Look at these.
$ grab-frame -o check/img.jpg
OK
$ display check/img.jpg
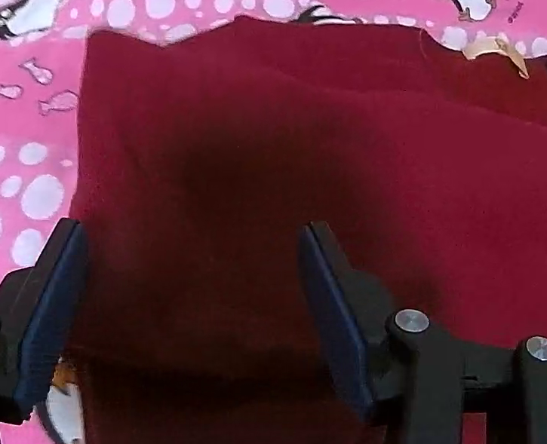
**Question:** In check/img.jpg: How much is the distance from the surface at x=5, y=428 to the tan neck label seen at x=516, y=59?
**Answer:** approximately 0.325 meters

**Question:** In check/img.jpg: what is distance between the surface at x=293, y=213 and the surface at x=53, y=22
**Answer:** approximately 0.199 meters

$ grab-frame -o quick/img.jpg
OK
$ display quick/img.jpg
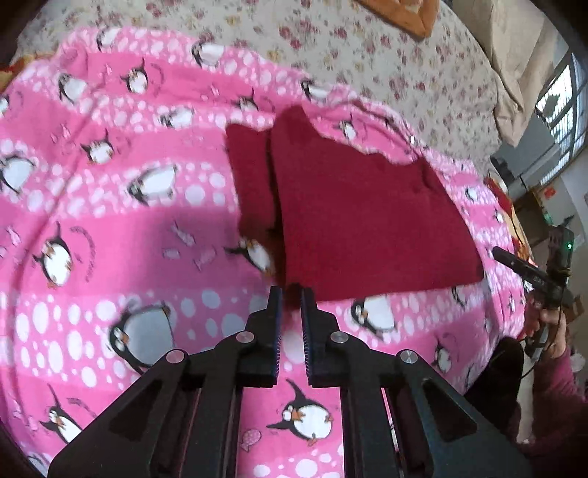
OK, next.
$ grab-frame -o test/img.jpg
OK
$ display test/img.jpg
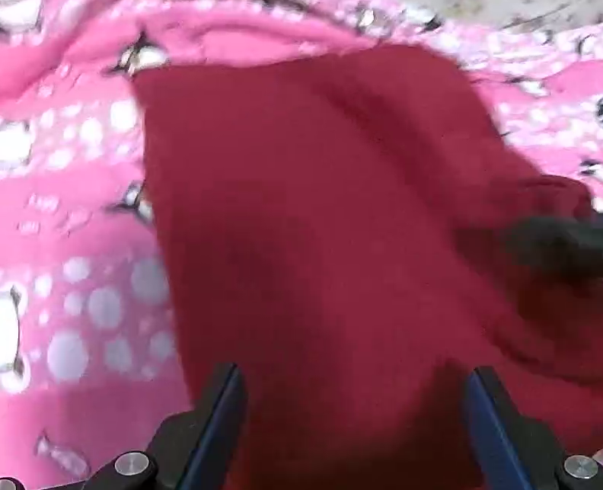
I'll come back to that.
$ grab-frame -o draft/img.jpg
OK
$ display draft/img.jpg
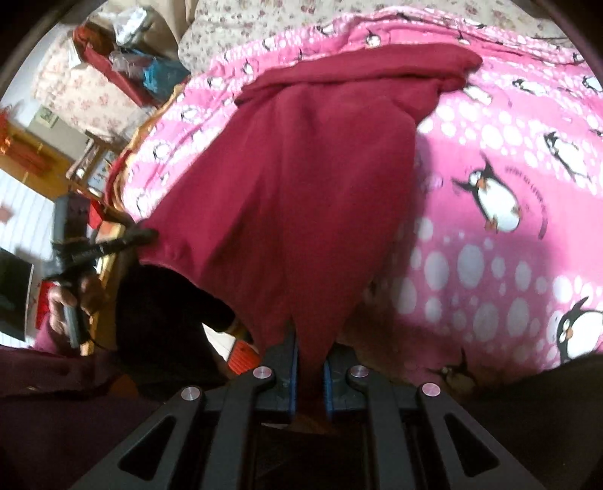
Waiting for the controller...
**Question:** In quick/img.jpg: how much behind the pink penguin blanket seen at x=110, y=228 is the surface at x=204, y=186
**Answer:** approximately 0.054 meters

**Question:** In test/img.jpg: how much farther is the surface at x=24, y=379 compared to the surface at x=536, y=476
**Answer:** approximately 0.096 meters

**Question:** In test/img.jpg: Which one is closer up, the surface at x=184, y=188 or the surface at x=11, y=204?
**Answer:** the surface at x=184, y=188

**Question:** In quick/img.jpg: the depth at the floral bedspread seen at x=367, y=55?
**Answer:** approximately 0.328 meters

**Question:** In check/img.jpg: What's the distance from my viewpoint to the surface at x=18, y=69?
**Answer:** approximately 0.210 meters

